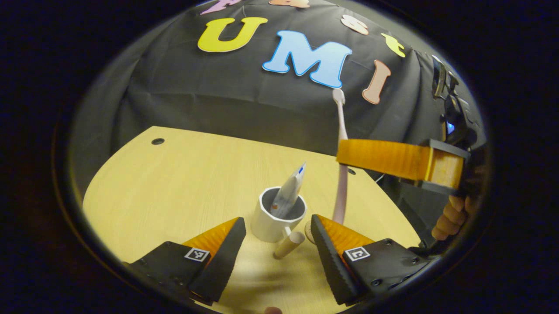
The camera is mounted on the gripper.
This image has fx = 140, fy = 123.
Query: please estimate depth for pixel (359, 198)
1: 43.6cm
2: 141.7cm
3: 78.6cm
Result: 1
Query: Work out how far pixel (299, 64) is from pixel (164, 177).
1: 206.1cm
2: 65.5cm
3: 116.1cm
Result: 2
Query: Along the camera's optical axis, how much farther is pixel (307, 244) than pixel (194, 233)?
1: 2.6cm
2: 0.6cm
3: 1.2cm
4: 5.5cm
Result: 4
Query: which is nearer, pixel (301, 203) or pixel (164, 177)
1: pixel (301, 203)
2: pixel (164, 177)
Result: 1
